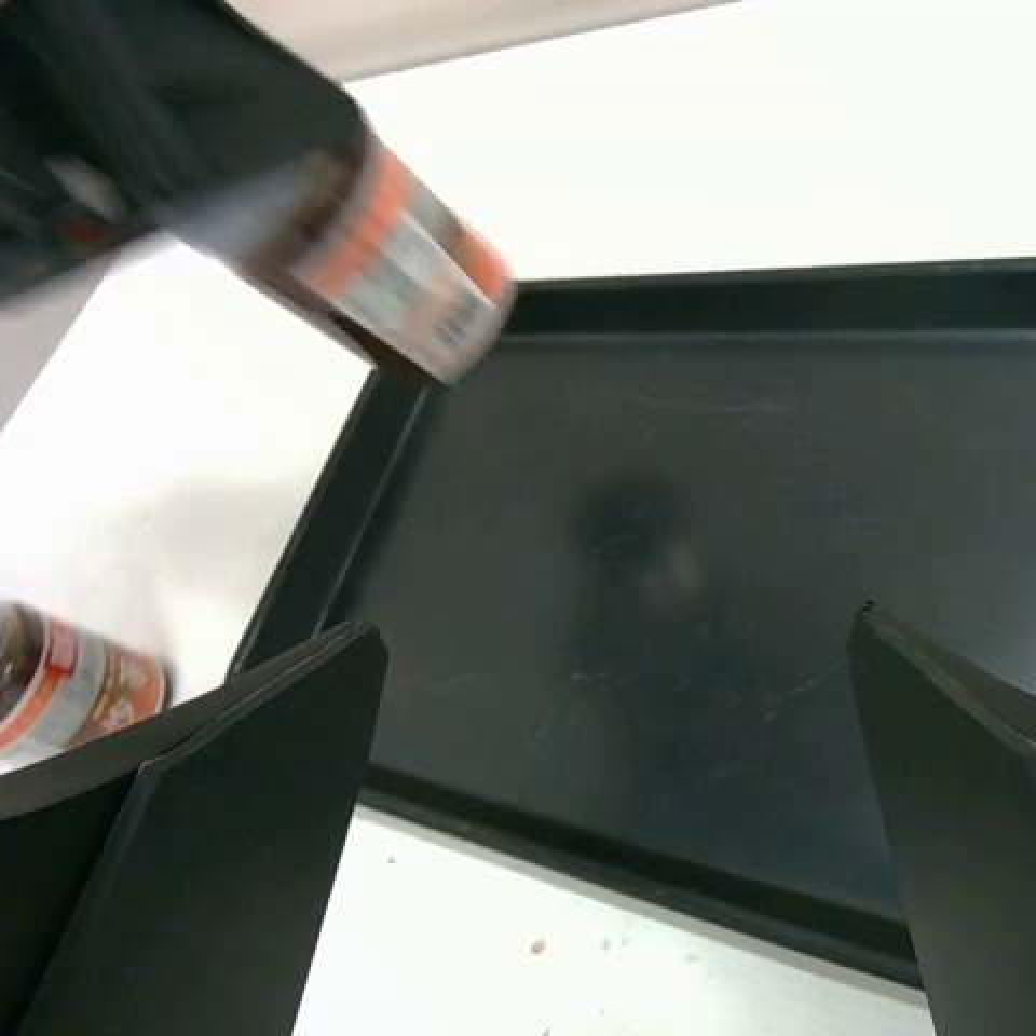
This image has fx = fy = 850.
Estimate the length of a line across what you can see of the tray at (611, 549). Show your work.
True size ≈ 23.7 cm
Edge pixels: (633, 892), (841, 270)
Size in pixels = √((841 - 633)² + (892 - 270)²) = 656 px
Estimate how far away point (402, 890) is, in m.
0.308
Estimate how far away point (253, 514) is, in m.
0.438
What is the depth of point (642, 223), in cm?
42.5
